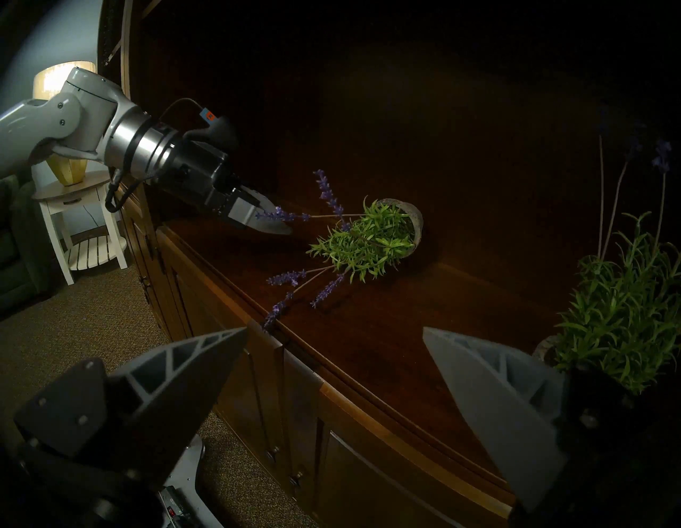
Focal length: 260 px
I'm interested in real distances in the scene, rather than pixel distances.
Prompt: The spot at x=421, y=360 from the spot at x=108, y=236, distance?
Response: Roughly 246.8 cm in a straight line.

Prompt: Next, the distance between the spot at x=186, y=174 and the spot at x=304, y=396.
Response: Around 27.9 cm.

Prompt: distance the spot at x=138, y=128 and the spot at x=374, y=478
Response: Just about 45.3 cm.

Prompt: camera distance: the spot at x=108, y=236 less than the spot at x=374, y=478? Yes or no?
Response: No

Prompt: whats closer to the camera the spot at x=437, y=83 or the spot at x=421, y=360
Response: The spot at x=421, y=360 is closer to the camera.

